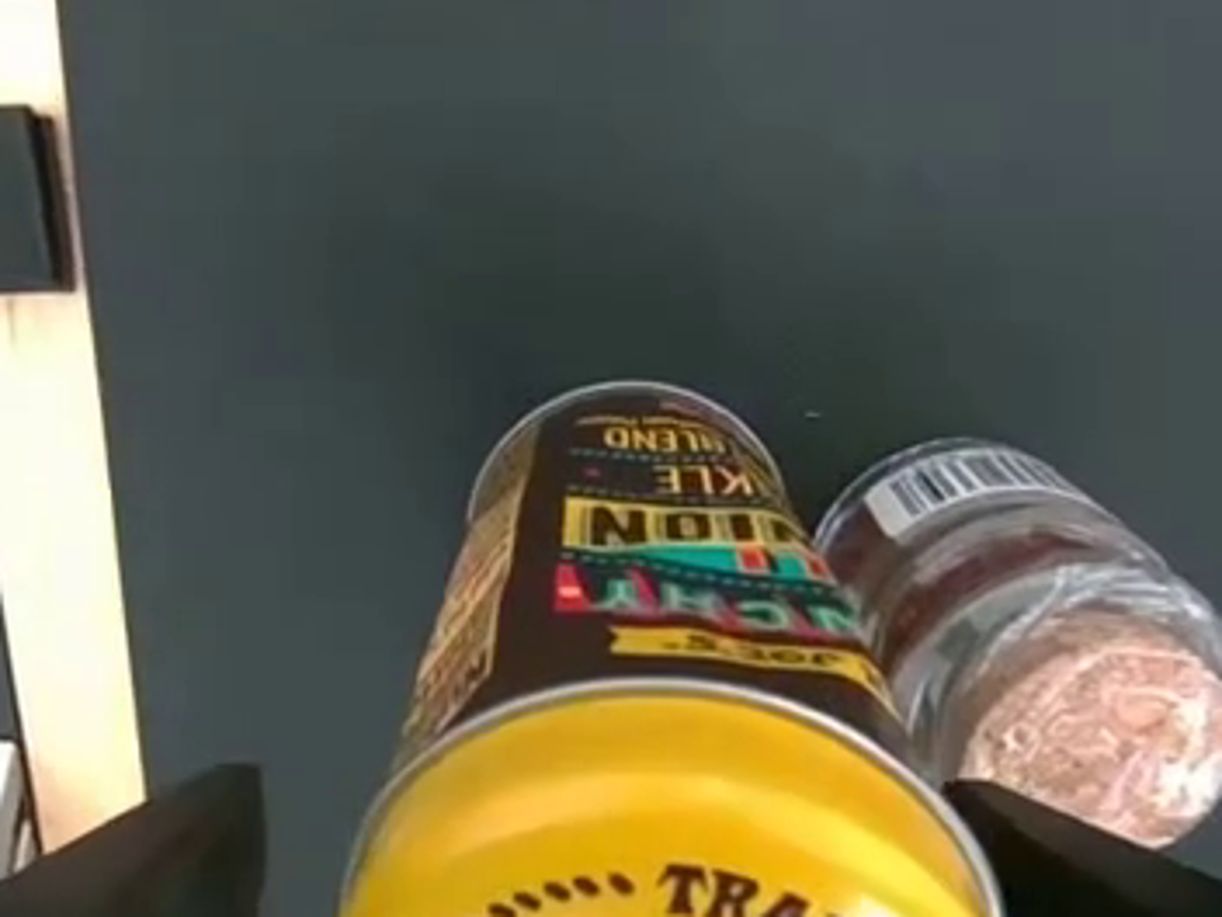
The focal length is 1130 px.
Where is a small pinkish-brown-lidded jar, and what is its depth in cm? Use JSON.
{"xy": [1050, 651], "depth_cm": 12.1}
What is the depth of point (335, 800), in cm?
19.9
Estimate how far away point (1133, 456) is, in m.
0.17
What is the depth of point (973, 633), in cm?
12.6
